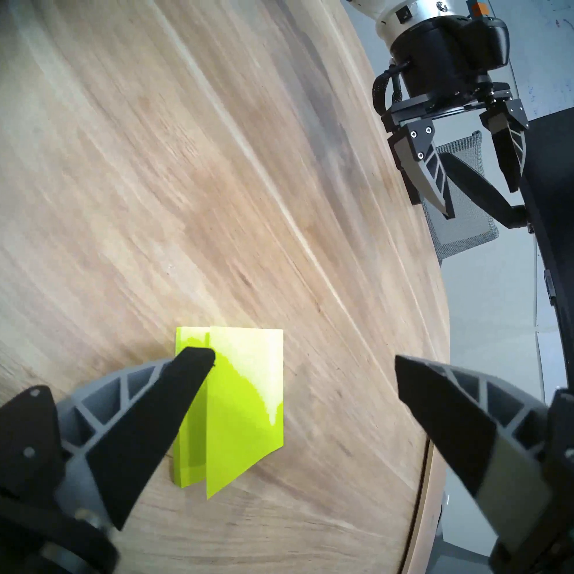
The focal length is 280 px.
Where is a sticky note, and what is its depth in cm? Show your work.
Position in the image: (233, 423)
Opposite edges: (227, 484), (230, 328)
Span in the image = sqrt((230 - 227)^2 + (484 - 328)^2) = 156 px
Actual span ≈ 7.9 cm
Distance from the camera = focal length * actual span / span in the image = 280 * 7.9 / 156 = 14.2 cm
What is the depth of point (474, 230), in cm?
111.3
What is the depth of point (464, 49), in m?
0.191
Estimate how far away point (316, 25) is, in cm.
32.6
